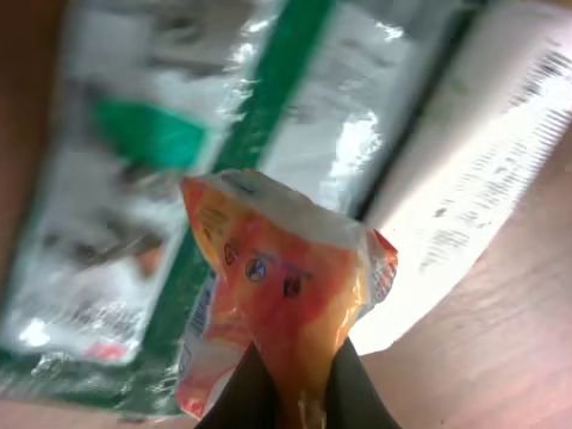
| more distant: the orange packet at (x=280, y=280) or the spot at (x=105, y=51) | The spot at (x=105, y=51) |
